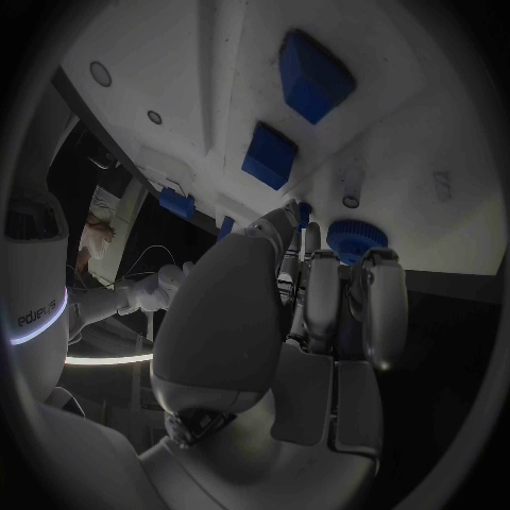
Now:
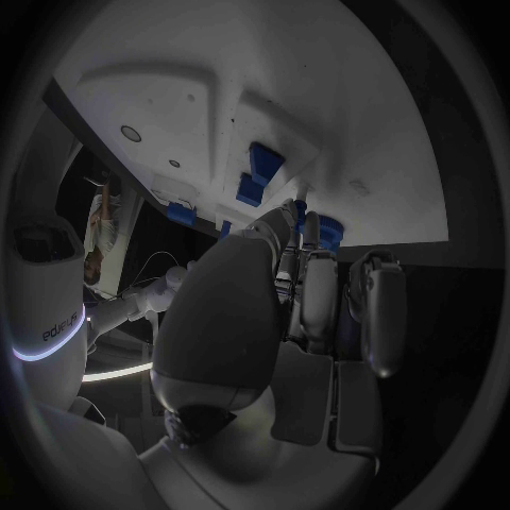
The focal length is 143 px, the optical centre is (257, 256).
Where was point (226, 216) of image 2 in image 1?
[228, 210]
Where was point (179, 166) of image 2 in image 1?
[160, 122]
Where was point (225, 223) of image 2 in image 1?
[227, 220]
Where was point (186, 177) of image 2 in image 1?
[177, 151]
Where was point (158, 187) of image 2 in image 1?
[145, 163]
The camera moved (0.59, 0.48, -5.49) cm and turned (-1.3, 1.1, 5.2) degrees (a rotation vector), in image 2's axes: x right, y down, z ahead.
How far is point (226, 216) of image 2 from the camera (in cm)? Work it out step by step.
Match in image 1: (228, 210)
Lens distortion: too large to triangulate
Estimated depth ≈ 23.3 cm
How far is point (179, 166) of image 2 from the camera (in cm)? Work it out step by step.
Match in image 1: (160, 122)
Lens distortion: too large to triangulate
Estimated depth ≈ 12.5 cm
